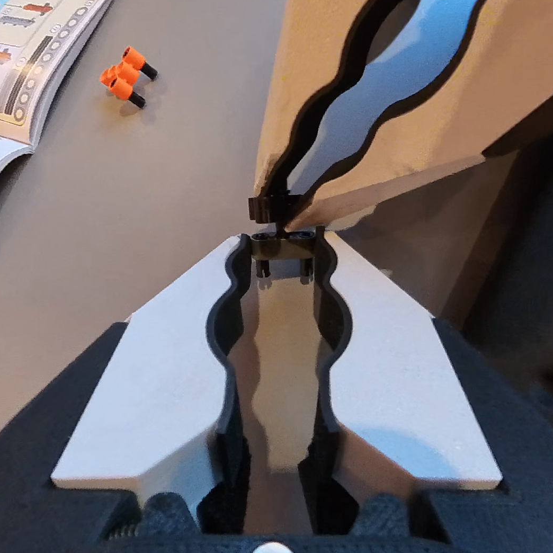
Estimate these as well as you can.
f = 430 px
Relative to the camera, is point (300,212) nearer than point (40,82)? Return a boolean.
true

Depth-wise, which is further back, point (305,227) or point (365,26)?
point (305,227)

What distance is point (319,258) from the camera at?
4.9 inches

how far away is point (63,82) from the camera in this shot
8.9 inches

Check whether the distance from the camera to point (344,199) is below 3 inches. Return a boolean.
false

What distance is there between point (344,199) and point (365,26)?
1.7 inches

